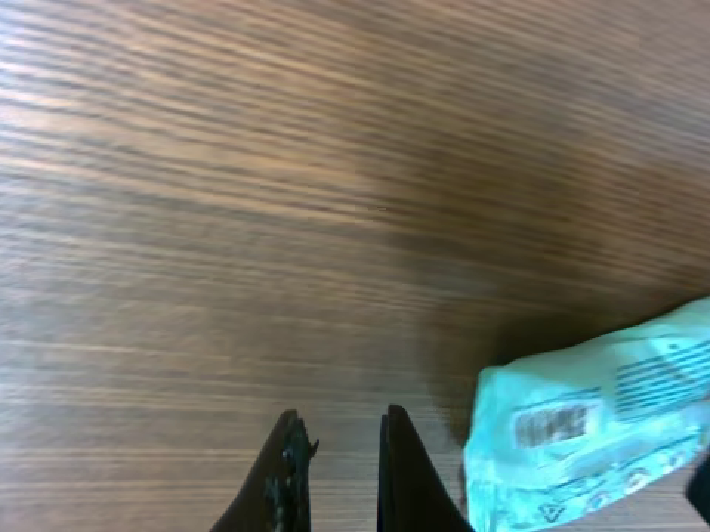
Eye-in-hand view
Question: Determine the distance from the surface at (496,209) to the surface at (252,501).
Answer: 11.8 cm

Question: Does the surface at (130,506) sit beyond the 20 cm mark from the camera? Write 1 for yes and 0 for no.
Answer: 0

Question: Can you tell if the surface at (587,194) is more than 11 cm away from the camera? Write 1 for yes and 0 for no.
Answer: 1

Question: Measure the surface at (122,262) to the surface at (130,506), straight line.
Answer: 8.2 cm

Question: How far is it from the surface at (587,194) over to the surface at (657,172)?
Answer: 2.8 cm

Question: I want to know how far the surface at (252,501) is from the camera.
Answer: 6.1 cm

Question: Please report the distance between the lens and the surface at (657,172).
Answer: 16.4 cm

